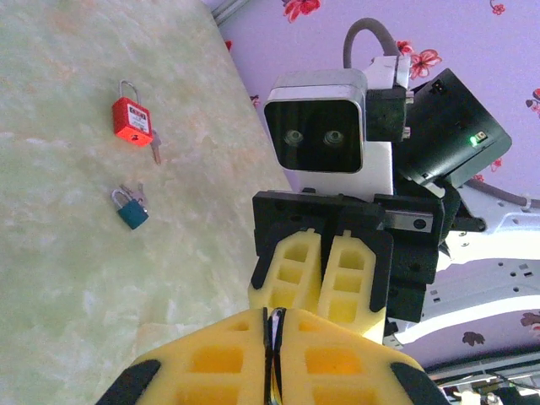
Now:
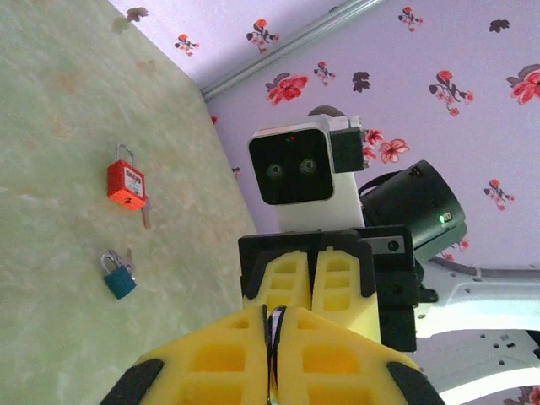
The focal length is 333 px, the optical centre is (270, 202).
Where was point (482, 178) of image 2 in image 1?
[525, 87]
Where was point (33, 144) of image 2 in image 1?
[32, 88]
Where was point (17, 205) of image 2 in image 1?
[25, 148]
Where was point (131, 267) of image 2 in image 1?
[143, 200]
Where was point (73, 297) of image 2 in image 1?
[89, 228]
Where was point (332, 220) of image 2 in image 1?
moved
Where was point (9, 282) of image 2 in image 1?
[28, 217]
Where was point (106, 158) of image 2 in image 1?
[110, 95]
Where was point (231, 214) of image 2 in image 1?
[249, 144]
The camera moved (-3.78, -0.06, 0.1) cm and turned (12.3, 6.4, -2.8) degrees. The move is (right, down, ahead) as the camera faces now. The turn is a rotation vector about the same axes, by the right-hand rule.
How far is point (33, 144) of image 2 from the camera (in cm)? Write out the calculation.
In image 1: (32, 88)
Lens distortion: small
Without the rotation = (32, 88) rotated by (-12.3, -6.4, 2.8) degrees = (-9, 144)
Parallax in x = -9 - 33 = -42 px
Pixels from centre = -9 - 270 = -279 px
Depth = (focal length * move right - pixels from centre * move ahead) / parallax = (333 * (-3.78) - (-279) * 0.1) / (-42) = (-1258.74 - (-27.9)) / (-42) = -1230.84 / (-42) = 29.3 cm
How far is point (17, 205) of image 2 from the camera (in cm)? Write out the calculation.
In image 1: (25, 148)
Lens distortion: small
Without the rotation = (25, 148) rotated by (-12.3, -6.4, 2.8) degrees = (-31, 205)
Parallax in x = -31 - 17 = -48 px
Pixels from centre = -31 - 270 = -301 px
Depth = (focal length * move right - pixels from centre * move ahead) / parallax = (333 * (-3.78) - (-301) * 0.1) / (-48) = (-1258.74 - (-30.1)) / (-48) = -1228.64 / (-48) = 25.6 cm
